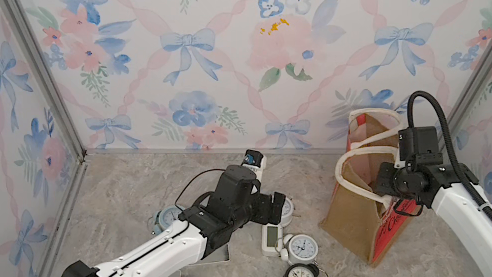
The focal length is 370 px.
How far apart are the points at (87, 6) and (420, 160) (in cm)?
83.0
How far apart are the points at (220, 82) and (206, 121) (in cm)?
14.8
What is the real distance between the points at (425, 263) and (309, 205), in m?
0.341
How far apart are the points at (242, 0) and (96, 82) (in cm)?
47.3
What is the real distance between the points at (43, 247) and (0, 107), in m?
0.399
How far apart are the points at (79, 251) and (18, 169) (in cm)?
25.9
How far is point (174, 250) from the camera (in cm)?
55.5
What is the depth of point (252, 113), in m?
1.156
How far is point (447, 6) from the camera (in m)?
0.909
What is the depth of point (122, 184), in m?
1.157
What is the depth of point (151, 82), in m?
1.076
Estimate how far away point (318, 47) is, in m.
0.991
